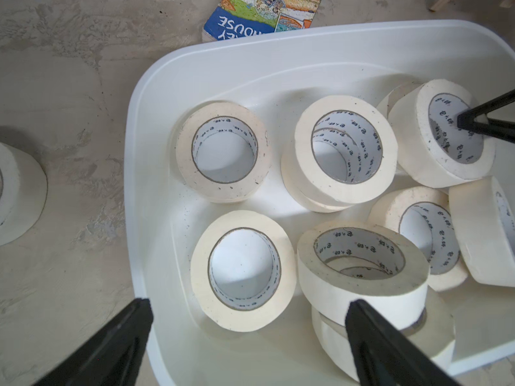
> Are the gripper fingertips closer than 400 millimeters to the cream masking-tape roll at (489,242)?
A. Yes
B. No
A
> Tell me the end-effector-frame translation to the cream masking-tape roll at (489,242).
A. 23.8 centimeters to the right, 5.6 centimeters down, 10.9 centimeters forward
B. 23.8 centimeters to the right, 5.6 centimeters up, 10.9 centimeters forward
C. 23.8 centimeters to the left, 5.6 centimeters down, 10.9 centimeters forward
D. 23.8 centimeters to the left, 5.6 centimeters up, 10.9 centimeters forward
A
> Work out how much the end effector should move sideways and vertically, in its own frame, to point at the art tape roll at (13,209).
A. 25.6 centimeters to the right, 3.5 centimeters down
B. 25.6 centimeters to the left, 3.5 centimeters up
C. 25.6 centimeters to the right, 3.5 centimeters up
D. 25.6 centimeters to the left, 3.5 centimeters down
D
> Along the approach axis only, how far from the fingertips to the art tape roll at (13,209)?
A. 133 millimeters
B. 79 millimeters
A
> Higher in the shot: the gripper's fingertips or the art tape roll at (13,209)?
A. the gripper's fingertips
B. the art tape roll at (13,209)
B
